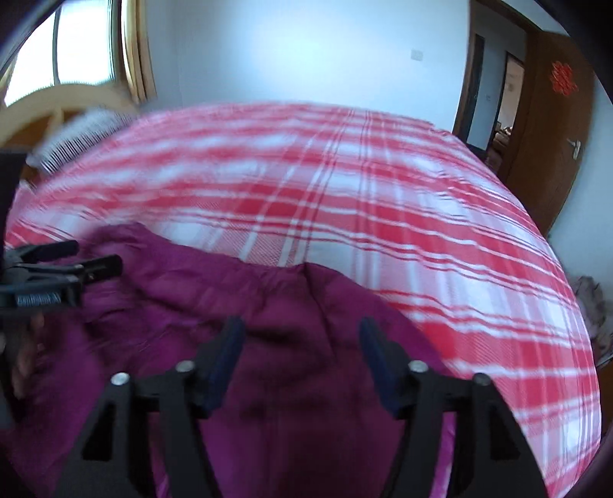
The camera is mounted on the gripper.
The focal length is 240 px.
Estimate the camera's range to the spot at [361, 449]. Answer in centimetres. About 10.5 cm.
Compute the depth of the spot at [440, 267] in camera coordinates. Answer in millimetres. About 227 mm.
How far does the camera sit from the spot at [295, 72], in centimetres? About 137.6 cm.
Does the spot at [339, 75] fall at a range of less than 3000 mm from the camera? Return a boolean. True
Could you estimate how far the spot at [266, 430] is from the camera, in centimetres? About 11.5 cm.
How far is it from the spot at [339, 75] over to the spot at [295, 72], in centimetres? About 32.8 cm.
